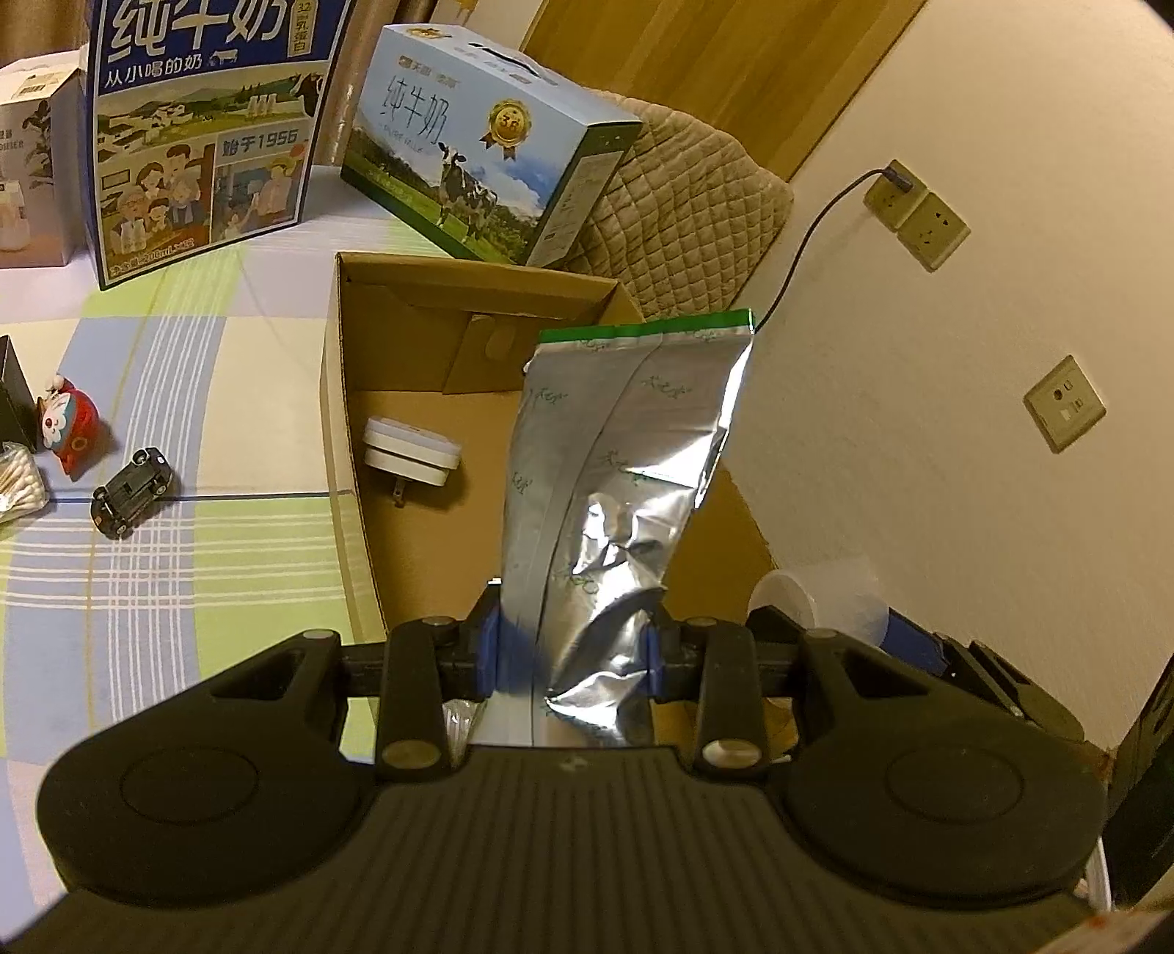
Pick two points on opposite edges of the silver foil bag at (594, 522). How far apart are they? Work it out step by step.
Real size ~ 4.4 cm
Edge pixels: (505, 503), (677, 541)
Size in pixels = sqrt((677 - 505)**2 + (541 - 503)**2) = 176 px
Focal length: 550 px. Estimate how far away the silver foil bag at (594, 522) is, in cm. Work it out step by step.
Depth = focal length * real size / size in pixels = 550 * 4.4 / 176 = 13.8 cm
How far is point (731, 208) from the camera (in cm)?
74.4
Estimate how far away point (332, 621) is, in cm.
30.1
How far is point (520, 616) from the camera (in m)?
0.13
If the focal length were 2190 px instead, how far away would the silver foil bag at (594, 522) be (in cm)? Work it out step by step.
Depth = focal length * real size / size in pixels = 2190 * 4.4 / 176 = 54.8 cm
